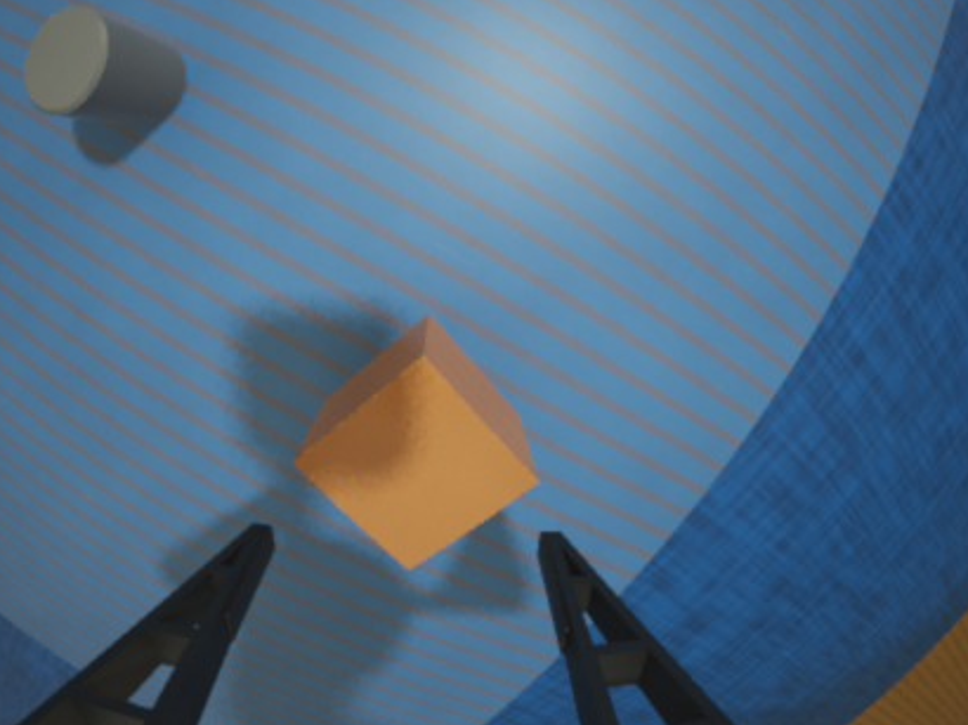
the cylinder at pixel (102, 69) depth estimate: 12cm.
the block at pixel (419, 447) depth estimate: 14cm.
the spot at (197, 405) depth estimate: 20cm.
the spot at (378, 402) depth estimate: 14cm.
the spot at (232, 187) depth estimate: 17cm.
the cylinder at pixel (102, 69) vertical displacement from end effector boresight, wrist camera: 13cm up.
